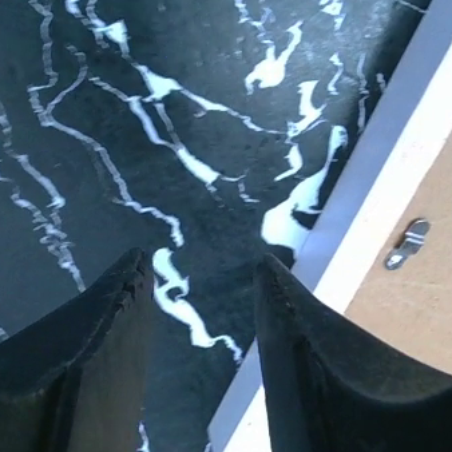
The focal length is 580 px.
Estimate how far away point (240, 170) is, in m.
0.195
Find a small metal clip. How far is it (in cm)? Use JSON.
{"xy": [411, 245], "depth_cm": 22.0}
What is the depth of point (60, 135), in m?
0.179
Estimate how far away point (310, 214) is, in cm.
20.8
